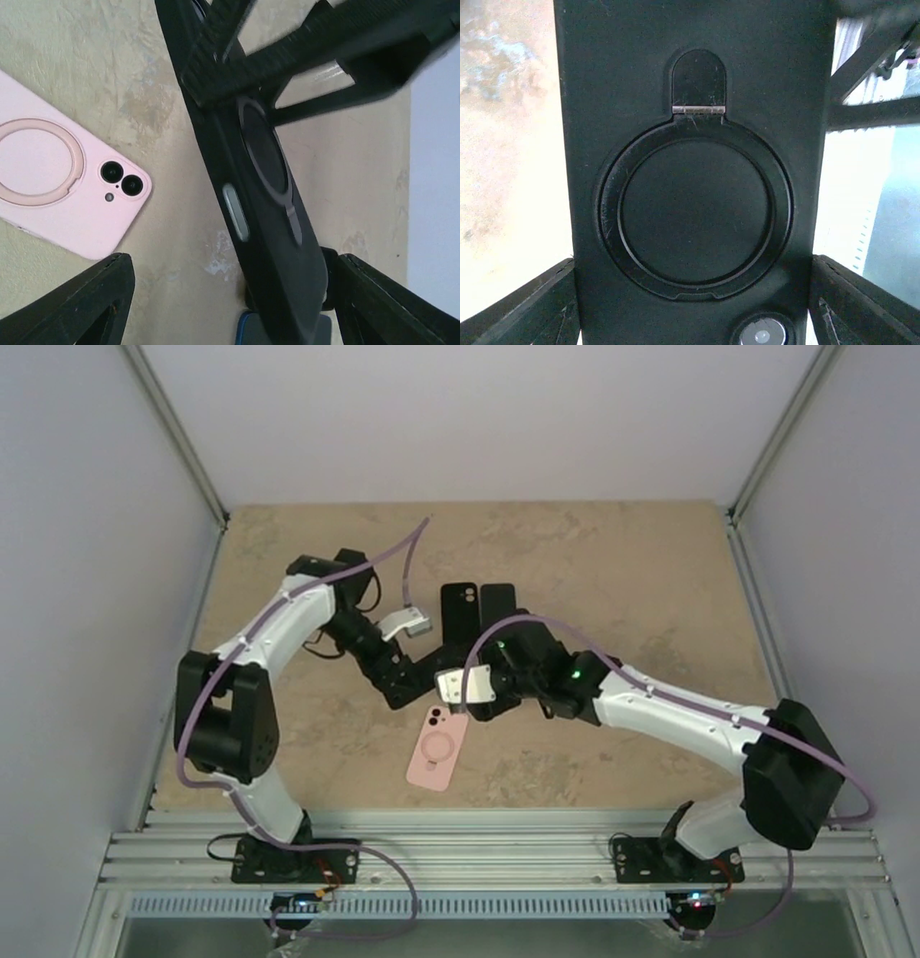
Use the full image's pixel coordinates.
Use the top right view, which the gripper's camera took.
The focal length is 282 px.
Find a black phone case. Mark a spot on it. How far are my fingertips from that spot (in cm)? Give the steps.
Where the fingertips would meet: pixel (695, 272), depth ≈ 9.5 cm
Black phone case: pixel (697, 64), depth ≈ 7.3 cm
Forward = object depth - fingertip depth = 7.3 - 9.5 = -2.2 cm
Right of the fingertips ≈ 0.0 cm
Down from the fingertips ≈ -6.2 cm
Straight-line distance = √(forward² + right² + down²) = √((-2.2)² + 0.0² + (-6.2)²) = 6.6 cm
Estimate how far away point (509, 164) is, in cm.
17.5
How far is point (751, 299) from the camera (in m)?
0.087
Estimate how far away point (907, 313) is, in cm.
5.7
